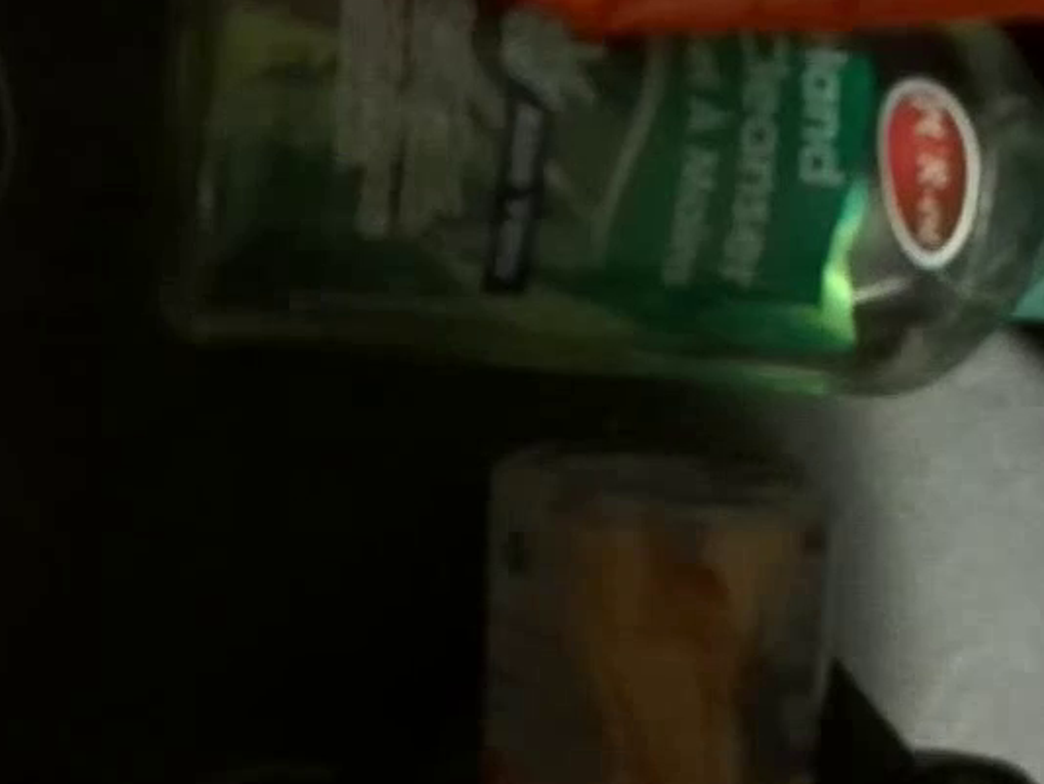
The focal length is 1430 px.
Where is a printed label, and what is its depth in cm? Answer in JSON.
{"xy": [929, 135], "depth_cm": 13.7}
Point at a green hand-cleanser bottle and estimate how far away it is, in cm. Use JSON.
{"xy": [765, 204], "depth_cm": 13.3}
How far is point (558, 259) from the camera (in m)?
0.131
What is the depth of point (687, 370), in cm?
14.5
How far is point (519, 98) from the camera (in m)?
0.126
